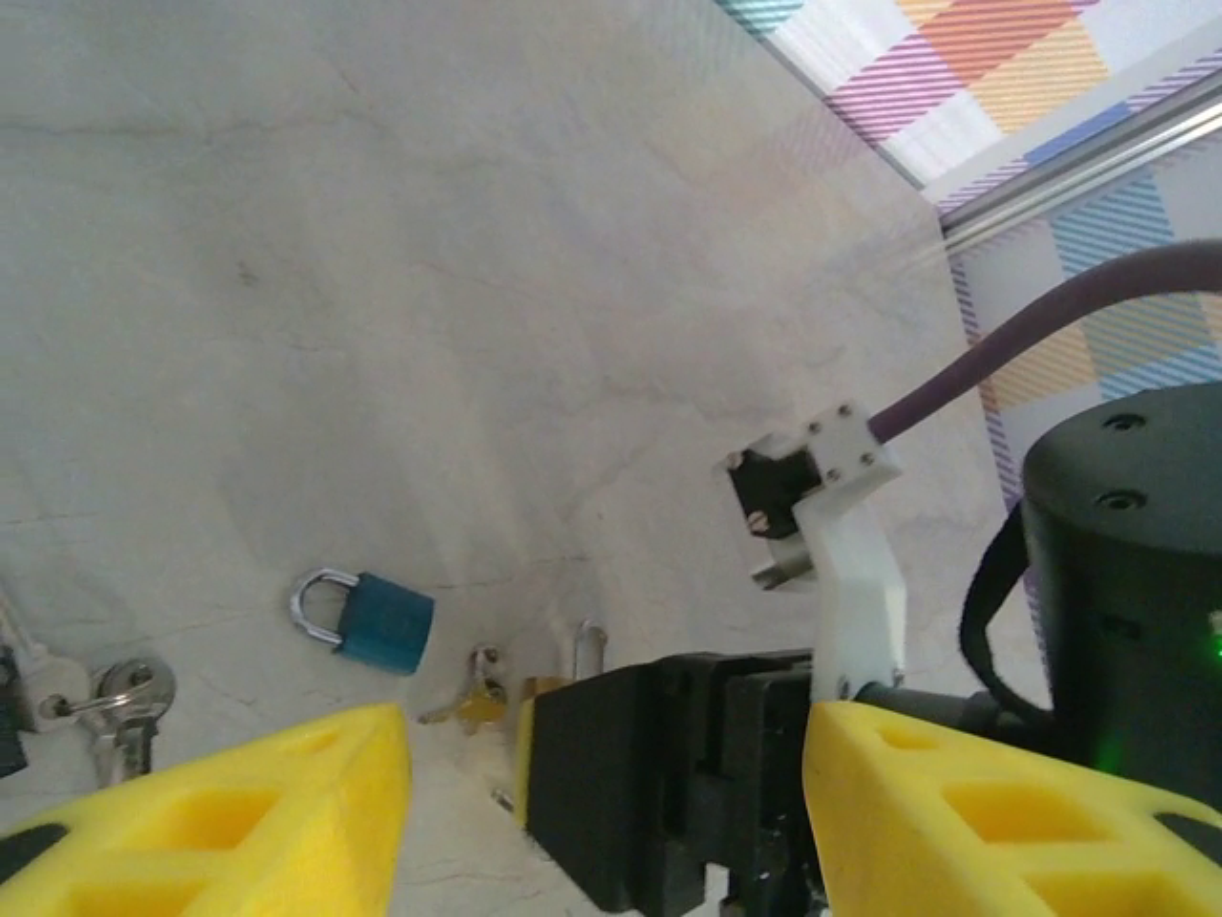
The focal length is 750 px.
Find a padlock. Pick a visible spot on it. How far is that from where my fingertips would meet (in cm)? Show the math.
Where the fingertips would meet: pixel (606, 744), depth ≈ 9.3 cm
Padlock: pixel (384, 625), depth ≈ 21.7 cm
Forward = object depth - fingertip depth = 21.7 - 9.3 = 12.4 cm
Right of the fingertips ≈ -6.3 cm
Down from the fingertips ≈ 1.2 cm
Distance = √(forward² + right² + down²) = √(12.4² + (-6.3)² + 1.2²) = 14.0 cm
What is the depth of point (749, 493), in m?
0.202
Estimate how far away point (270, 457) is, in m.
0.220
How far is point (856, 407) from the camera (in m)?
0.185
